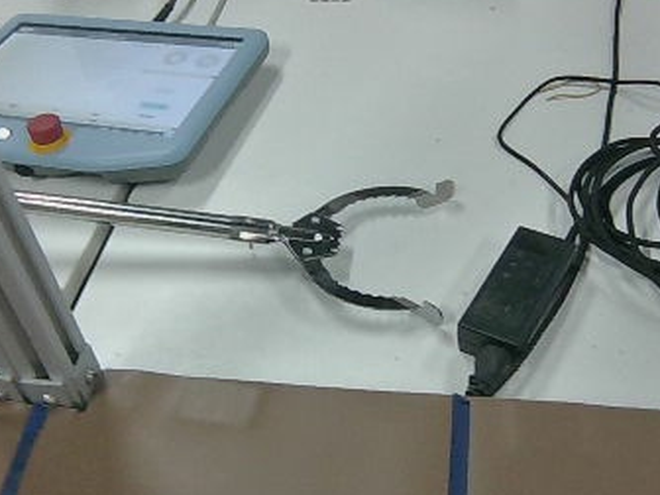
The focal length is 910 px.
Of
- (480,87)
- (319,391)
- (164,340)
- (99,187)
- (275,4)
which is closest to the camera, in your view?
(319,391)

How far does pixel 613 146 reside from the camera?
0.738m

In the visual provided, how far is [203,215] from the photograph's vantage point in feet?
2.322

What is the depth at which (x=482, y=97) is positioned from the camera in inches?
32.71

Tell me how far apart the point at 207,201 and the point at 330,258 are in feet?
0.431

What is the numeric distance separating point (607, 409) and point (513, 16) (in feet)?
1.773

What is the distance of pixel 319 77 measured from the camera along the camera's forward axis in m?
0.882

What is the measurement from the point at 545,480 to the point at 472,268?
23.9cm

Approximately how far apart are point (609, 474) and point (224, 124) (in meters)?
0.505

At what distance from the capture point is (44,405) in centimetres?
53.1

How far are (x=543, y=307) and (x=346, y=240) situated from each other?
0.570ft

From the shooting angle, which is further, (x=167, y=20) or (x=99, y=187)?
(x=167, y=20)

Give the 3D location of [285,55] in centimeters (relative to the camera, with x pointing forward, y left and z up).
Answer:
(91.7, 4.4, 19.2)

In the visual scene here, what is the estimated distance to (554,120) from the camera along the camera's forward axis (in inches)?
31.28

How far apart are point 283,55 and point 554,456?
1.840 ft

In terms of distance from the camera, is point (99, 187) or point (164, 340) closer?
point (164, 340)

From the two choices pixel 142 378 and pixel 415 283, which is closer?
pixel 142 378

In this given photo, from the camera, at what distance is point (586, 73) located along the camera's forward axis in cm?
84.0

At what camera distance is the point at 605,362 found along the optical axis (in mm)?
606

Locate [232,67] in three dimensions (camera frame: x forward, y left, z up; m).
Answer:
(0.846, 0.090, 0.166)

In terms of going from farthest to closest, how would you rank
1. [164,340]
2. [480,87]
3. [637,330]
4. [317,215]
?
[480,87], [317,215], [164,340], [637,330]

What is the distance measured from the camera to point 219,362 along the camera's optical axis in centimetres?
64.5

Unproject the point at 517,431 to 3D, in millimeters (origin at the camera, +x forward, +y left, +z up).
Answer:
(487, -100, -98)
